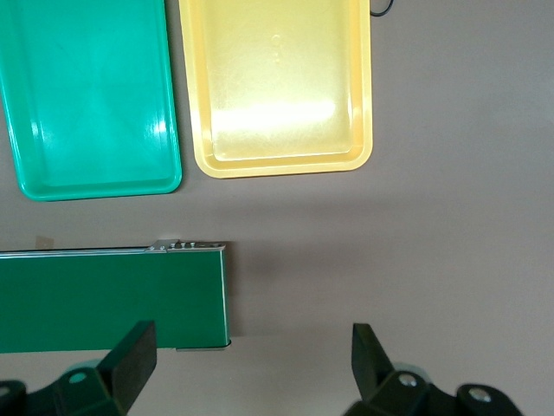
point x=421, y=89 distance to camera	51.0 cm
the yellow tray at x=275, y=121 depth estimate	51.6 cm
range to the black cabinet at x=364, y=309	not in view
